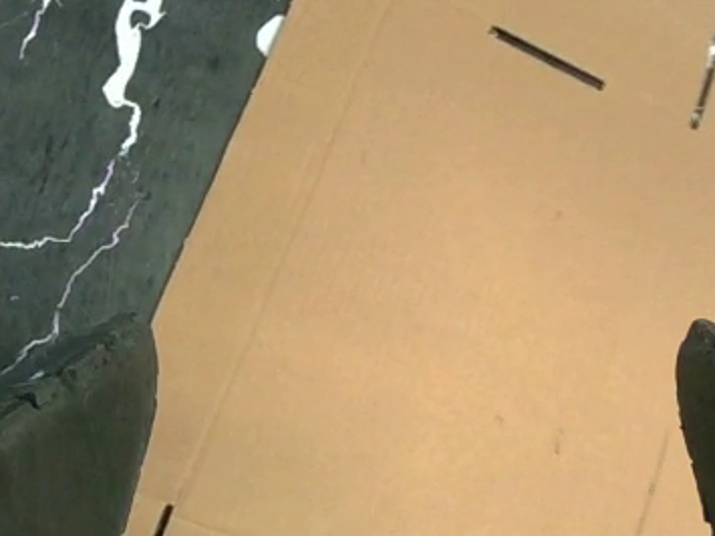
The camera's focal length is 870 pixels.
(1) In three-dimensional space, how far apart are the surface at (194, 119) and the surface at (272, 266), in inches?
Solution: 2.2 in
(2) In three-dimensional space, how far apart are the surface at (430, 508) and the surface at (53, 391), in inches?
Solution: 8.3 in
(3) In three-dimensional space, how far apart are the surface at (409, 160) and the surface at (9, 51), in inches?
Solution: 5.4 in
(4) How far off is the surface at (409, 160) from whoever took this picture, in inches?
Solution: 12.2 in
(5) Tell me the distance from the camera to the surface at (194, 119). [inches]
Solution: 11.8 in
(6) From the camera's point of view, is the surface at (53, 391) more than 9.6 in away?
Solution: no
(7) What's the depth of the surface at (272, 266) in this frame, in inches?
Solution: 11.7 in
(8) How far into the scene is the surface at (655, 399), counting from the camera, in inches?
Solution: 12.6 in
